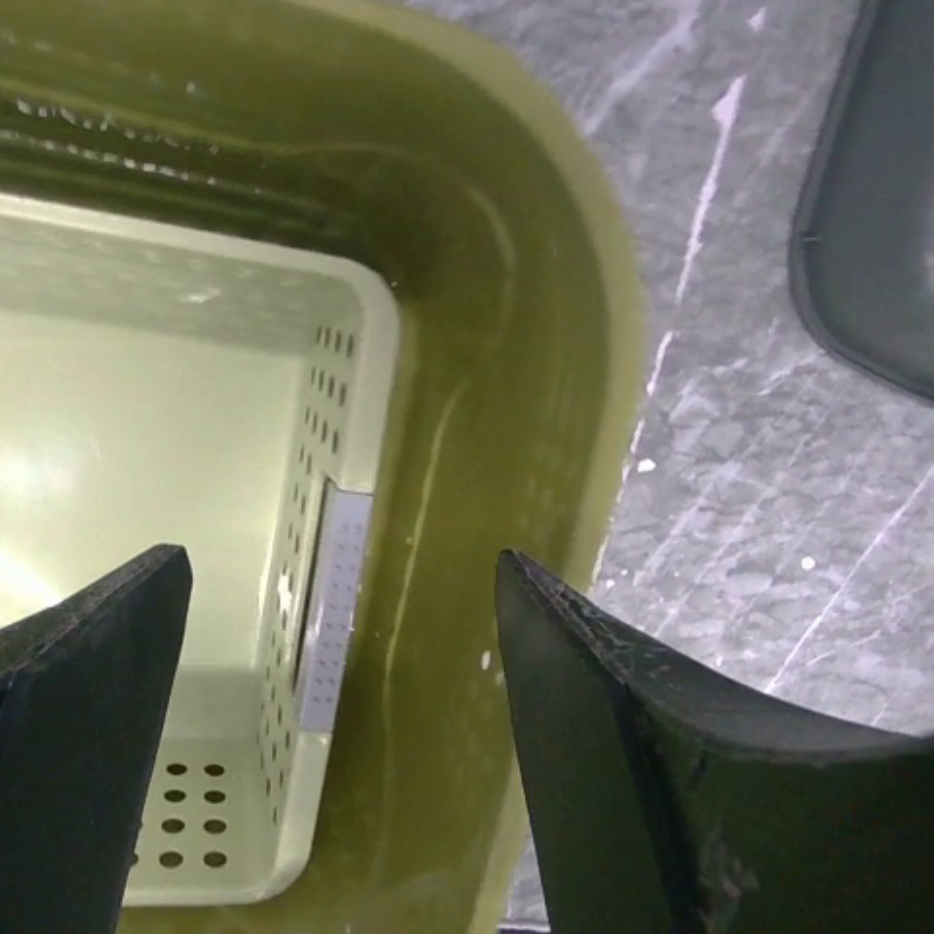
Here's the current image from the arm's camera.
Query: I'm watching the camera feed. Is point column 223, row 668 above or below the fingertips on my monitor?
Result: below
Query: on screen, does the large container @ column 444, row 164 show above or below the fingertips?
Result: above
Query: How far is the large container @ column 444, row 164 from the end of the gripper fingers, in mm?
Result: 109 mm
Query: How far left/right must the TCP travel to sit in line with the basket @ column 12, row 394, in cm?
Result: 13.5 cm left
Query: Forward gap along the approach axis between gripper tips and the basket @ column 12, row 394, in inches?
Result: 4.6 in
